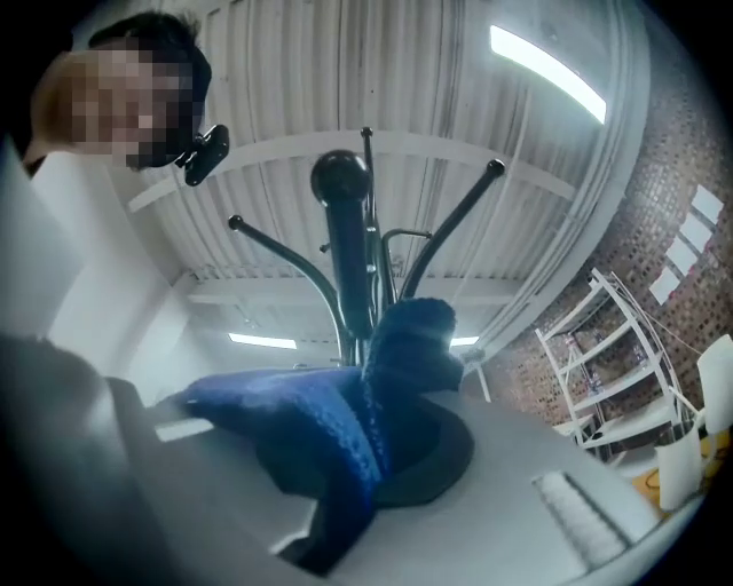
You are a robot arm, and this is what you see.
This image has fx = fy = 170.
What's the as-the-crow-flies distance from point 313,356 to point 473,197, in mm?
4704mm
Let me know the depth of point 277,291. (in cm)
219.7cm
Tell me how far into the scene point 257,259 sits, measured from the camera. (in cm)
207.6cm
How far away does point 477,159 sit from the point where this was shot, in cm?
105.9cm
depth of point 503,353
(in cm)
278.5cm
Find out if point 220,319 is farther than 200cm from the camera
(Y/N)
Y
